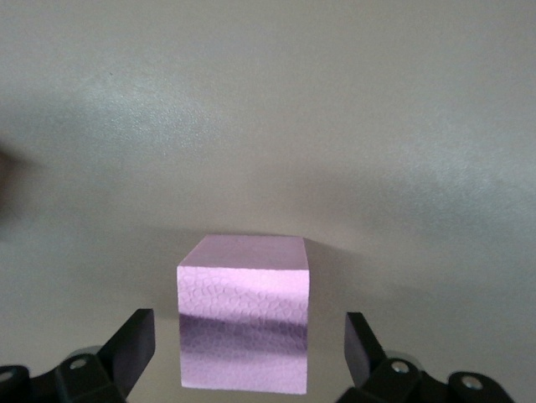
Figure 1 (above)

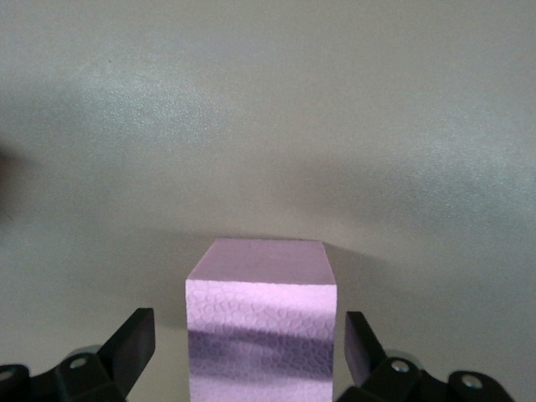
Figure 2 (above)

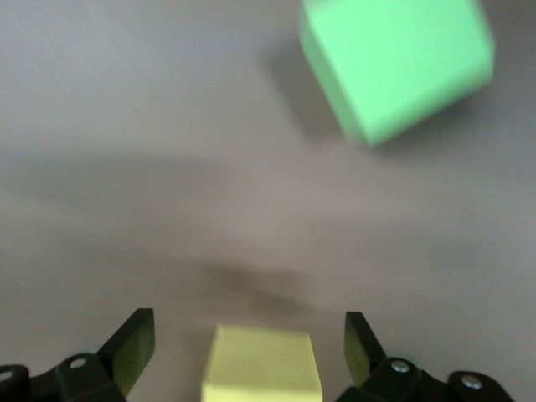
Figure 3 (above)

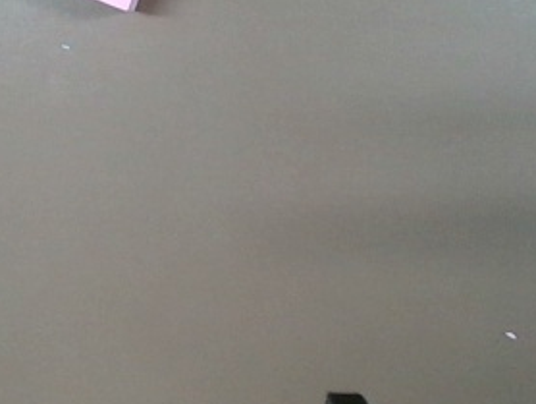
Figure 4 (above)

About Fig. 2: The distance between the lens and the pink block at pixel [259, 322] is 12.6 cm.
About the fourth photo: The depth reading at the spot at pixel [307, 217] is 62.6 cm.
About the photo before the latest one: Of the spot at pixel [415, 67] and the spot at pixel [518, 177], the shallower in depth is the spot at pixel [415, 67].
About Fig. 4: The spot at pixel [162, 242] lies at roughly 62.0 cm from the camera.
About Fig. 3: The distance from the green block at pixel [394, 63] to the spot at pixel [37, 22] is 19.6 cm.
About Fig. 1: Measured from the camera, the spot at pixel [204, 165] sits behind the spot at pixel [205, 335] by 5.1 cm.
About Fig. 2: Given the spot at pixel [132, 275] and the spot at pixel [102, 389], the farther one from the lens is the spot at pixel [132, 275].
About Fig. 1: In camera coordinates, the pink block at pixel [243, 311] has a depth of 14.4 cm.
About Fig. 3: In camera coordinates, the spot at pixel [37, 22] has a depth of 18.4 cm.
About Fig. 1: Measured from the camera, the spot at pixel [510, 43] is 17.8 cm away.
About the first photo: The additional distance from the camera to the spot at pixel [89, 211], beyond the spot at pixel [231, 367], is 5.8 cm.
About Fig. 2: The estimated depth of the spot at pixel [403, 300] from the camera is 18.5 cm.
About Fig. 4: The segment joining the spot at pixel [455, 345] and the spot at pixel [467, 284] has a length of 5.3 cm.
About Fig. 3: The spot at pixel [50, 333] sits 22.5 cm from the camera.
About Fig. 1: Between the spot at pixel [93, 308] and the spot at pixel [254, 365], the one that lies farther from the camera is the spot at pixel [93, 308].
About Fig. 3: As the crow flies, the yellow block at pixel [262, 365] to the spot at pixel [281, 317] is 4.3 cm.
